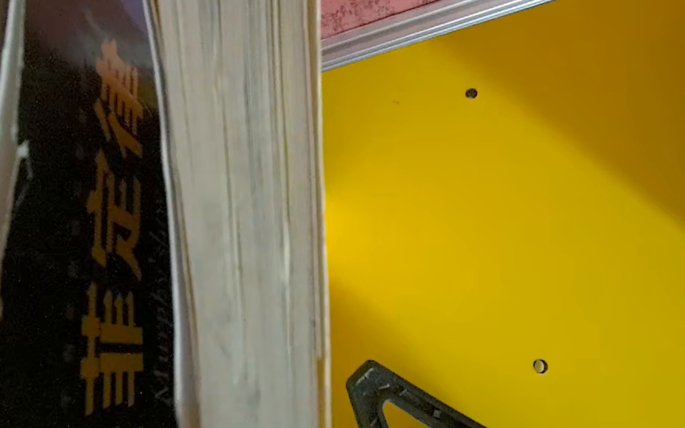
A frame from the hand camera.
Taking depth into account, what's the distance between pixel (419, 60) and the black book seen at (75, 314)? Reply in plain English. About 23.5 cm apart.
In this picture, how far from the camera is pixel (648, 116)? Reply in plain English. Roughly 26.9 cm from the viewpoint.
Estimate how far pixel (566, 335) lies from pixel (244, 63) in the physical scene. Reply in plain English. ~22.3 cm
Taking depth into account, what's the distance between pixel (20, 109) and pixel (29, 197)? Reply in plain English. Best guess: 1.5 cm.
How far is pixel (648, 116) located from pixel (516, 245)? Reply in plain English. The distance is about 8.0 cm.
